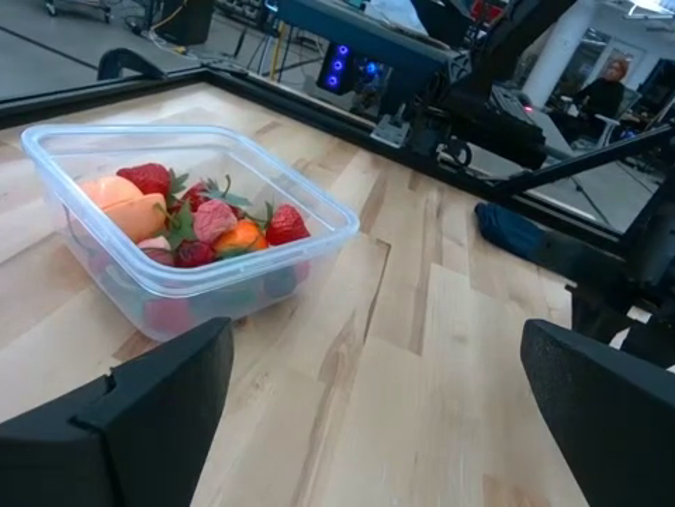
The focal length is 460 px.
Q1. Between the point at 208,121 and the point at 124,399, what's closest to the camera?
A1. point at 124,399

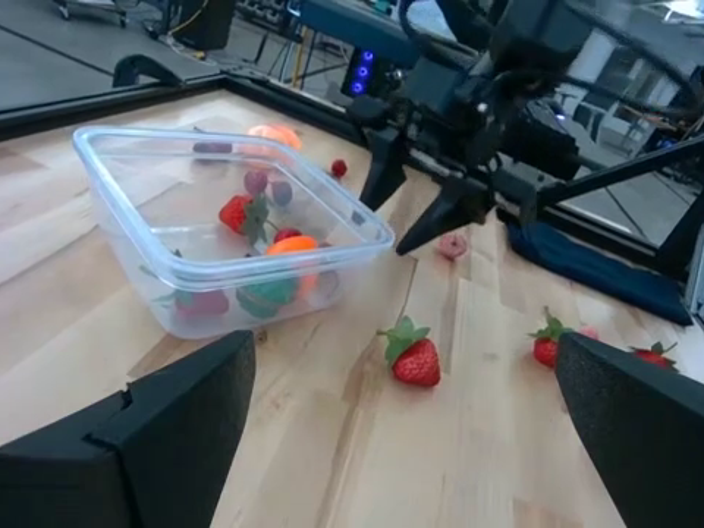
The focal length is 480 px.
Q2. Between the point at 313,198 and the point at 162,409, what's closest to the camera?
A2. point at 162,409

